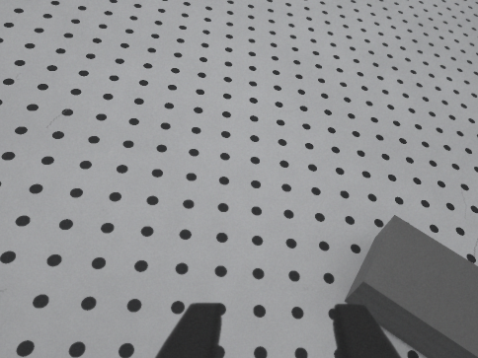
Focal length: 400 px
gripper to the block: go left or go right?
Answer:
Right
How far past the fingertips, in the pointing direction, is the block?
Answer:
1.8 in
vertical offset of the block from the tool axis in the end effector's frame?
Answer:
Down by 1.7 in
